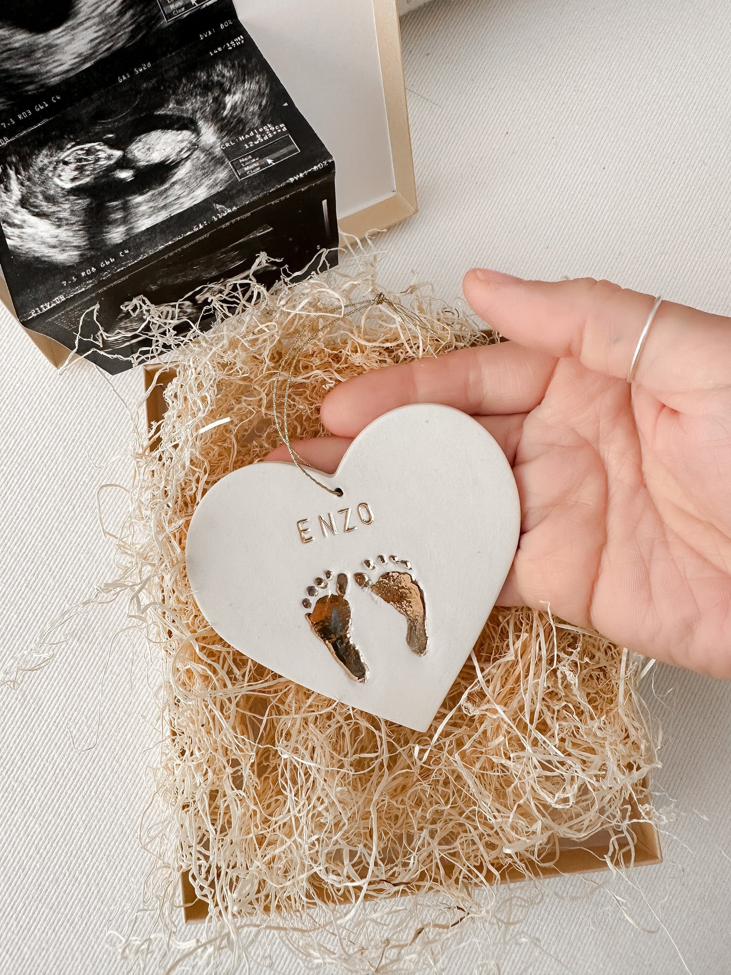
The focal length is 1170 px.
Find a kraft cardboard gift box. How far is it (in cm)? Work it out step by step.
Position in the image: (569, 850)
Endpoints: (148, 429), (604, 870)
Span in the image = √((604 − 148)² + (870 − 429)²) = 634 px
Real span ≈ 17.6 cm
Depth = focal length × real span ÷ span in the image = 1170 × 17.6 ÷ 634 = 32.5 cm
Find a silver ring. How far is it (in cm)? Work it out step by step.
Position in the image: (642, 338)
Endpoints: (627, 381), (659, 296)
Span in the image = √((659 − 627)² + (381 − 296)²) = 91 px
Real span ≈ 2.4 cm
Depth = focal length × real span ÷ span in the image = 1170 × 2.4 ÷ 91 = 30.9 cm
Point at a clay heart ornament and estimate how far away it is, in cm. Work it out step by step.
Position in the image: (363, 562)
Endpoints: (212, 623), (516, 497)
Span in the image = √((516 − 212)² + (623 − 497)²) = 329 px
Real span ≈ 9.0 cm
Depth = focal length × real span ÷ span in the image = 1170 × 9.0 ÷ 329 = 32.0 cm
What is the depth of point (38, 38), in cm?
31.7
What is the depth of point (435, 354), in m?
0.34
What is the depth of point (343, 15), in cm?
33.7
